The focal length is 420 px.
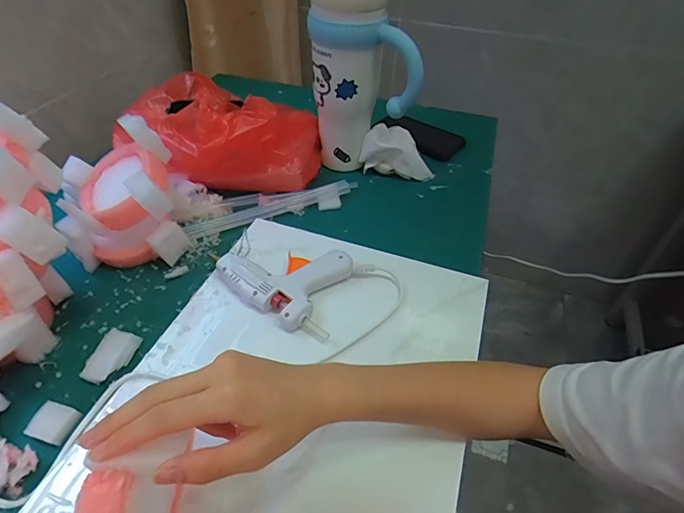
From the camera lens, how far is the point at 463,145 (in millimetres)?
700

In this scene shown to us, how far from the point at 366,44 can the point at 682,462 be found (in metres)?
0.50

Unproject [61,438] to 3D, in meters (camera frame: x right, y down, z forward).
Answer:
(-0.230, 0.149, 0.344)

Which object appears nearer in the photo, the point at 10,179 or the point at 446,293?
the point at 10,179

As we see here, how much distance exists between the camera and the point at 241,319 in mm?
435

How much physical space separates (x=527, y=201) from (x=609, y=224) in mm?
238

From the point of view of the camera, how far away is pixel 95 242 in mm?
475

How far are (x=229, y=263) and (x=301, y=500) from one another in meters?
0.24

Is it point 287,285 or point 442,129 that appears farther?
point 442,129

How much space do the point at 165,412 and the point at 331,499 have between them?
159 millimetres

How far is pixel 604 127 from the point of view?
108.0cm

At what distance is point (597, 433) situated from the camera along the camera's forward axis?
0.29 meters

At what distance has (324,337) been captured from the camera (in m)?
0.41

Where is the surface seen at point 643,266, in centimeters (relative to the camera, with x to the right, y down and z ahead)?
(89.9, 3.0, 125.6)

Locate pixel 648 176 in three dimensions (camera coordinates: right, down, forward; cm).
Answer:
(82.8, -21.8, 113.7)

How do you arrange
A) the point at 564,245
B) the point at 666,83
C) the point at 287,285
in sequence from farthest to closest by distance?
the point at 564,245, the point at 666,83, the point at 287,285

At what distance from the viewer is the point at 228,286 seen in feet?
1.51

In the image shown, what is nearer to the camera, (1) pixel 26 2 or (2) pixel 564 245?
(1) pixel 26 2

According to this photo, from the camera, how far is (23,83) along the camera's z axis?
636mm

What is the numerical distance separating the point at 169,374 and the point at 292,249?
19.4 centimetres

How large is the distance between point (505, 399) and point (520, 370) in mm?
52

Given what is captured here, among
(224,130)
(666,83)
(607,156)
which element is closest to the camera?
(224,130)

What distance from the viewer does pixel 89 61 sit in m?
0.72
